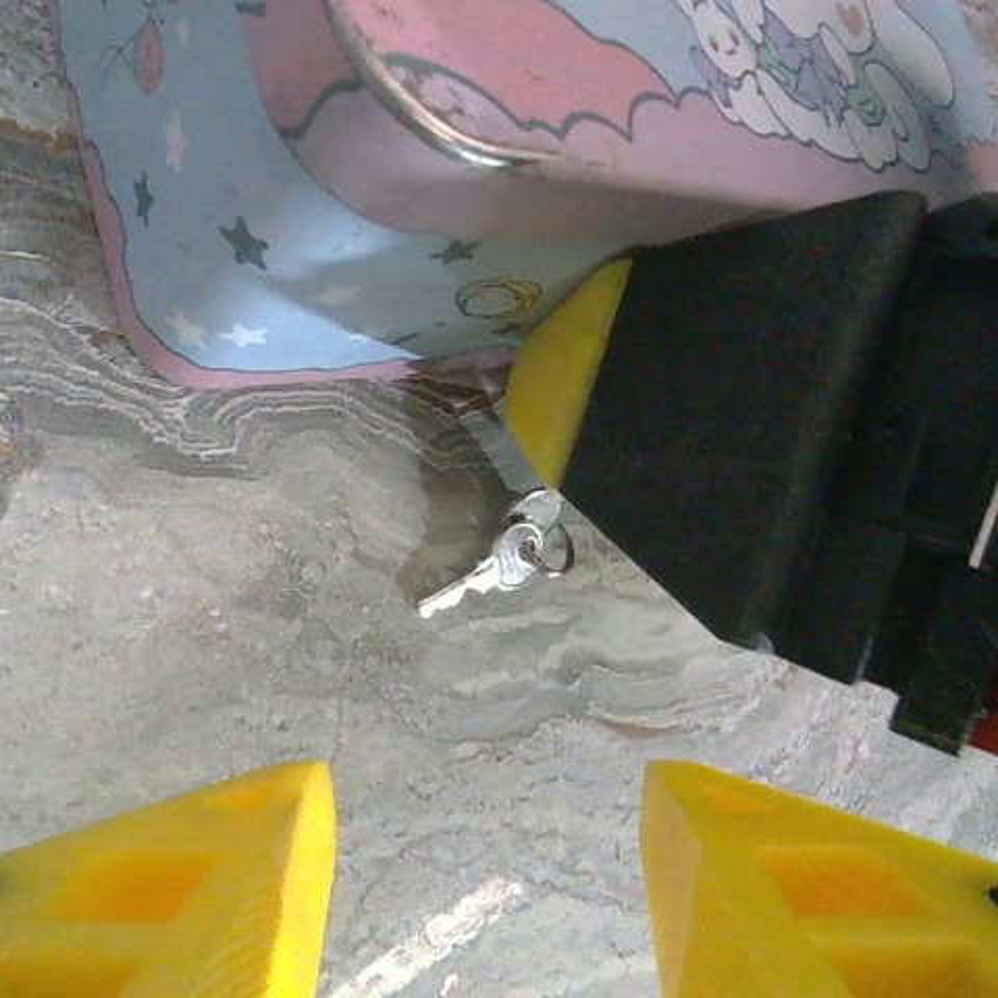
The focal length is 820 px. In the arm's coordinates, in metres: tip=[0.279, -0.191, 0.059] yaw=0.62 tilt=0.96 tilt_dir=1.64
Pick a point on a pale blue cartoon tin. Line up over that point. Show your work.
Pale blue cartoon tin: at (279, 250)
Spot straight below the gripper: (309, 797)
Offset right in the picture: about -0.032 m
Offset up in the picture: about 0.061 m
Picture right, in the arm's axes = (cos(yaw), sin(yaw)) = (cos(0.62), sin(0.62)) = (0.814, 0.581)
Picture up, in the arm's axes = (-sin(yaw), cos(yaw)) = (-0.581, 0.814)
Move = offset right * picture right + offset up * picture up = -0.032 * (0.814, 0.581) + 0.061 * (-0.581, 0.814) = (-0.061, 0.031) m
New position = tip + move = (0.279, -0.191) + (-0.061, 0.031) = (0.218, -0.160) m
Distance to move = sqrt((-0.061)^2 + 0.031^2) = 0.068 m
Already lined up (within 0.02 m)? 0.068 >= 0.02, so no
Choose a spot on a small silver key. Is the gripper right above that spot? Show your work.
Small silver key: at (497, 568)
Spot straight below the gripper: (309, 797)
Offset right in the picture: about 0.037 m
Offset up in the picture: about 0.043 m
Picture right, in the arm's axes = (cos(yaw), sin(yaw)) = (cos(0.62), sin(0.62)) = (0.814, 0.581)
Picture up, in the arm's axes = (-sin(yaw), cos(yaw)) = (-0.581, 0.814)
Move = offset right * picture right + offset up * picture up = 0.037 * (0.814, 0.581) + 0.043 * (-0.581, 0.814) = (0.005, 0.056) m
New position = tip + move = (0.279, -0.191) + (0.005, 0.056) = (0.284, -0.135) m
Distance to move = sqrt(0.005^2 + 0.056^2) = 0.056 m
Lined up (within 0.02 m)? 0.056 >= 0.02, so no
